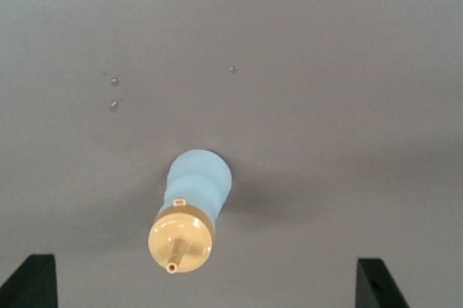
<question>How long is a straight line from the fingertips to the bottle at 199,187, in cm?</question>
<answer>approx 31.8 centimeters</answer>
